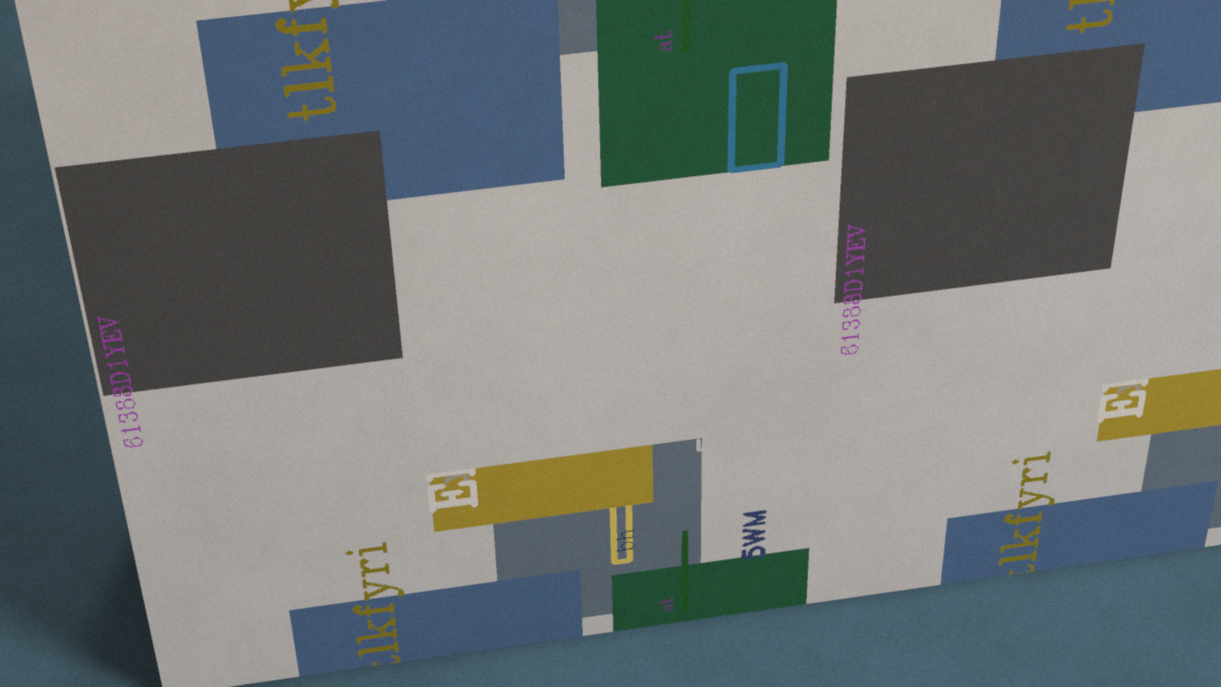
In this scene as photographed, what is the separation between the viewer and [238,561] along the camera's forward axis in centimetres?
39.8

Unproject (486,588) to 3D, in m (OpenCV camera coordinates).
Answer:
(-0.023, 0.045, 0.413)

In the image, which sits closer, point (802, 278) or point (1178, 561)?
point (802, 278)

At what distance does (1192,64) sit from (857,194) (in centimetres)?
5.8

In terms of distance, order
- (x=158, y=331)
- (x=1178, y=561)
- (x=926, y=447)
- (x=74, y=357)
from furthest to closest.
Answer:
(x=74, y=357)
(x=1178, y=561)
(x=926, y=447)
(x=158, y=331)

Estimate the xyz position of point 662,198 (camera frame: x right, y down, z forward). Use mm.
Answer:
(8, -23, 364)

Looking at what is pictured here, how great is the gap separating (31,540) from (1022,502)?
0.195 meters

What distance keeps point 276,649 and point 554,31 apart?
137 millimetres

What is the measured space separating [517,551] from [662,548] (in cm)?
2.7

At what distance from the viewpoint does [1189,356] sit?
40.7cm

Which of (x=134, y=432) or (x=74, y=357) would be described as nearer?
(x=134, y=432)

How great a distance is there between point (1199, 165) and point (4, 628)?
23.8 cm

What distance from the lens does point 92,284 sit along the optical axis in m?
0.355

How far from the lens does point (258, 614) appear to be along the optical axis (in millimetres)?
407

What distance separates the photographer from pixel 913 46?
35.4 centimetres

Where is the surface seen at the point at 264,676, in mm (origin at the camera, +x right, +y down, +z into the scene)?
(-64, 62, 417)

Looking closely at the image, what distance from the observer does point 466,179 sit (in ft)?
1.166

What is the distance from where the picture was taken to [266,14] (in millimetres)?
331

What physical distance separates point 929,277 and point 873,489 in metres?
0.049

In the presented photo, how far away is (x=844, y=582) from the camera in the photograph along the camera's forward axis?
429mm

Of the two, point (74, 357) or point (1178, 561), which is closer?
point (1178, 561)

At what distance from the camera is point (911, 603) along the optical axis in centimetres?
43.1

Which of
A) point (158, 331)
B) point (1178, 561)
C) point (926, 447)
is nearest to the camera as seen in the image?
point (158, 331)
